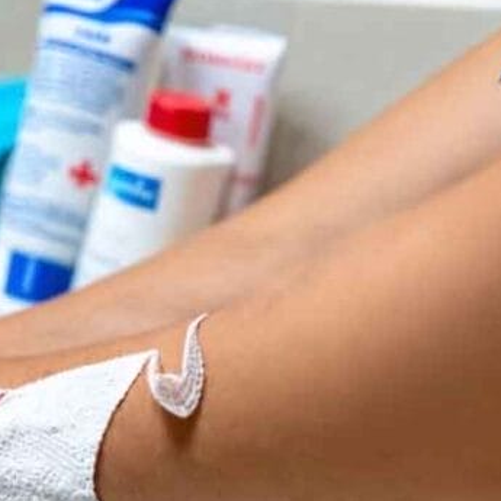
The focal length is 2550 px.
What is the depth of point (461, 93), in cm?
89.8
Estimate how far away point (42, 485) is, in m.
0.731
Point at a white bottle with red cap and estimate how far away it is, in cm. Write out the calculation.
Location: (156, 186)
Opposite edges: (80, 286), (208, 102)
Size in pixels = sqrt((208 - 80)^2 + (286 - 102)^2) = 224 px
Actual size: about 8.5 cm
Distance from the camera = focal length * actual size / size in pixels = 2550 * 8.5 / 224 = 96.8 cm
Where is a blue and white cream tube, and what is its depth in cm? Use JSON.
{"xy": [74, 112], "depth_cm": 99.1}
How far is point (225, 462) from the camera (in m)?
0.705
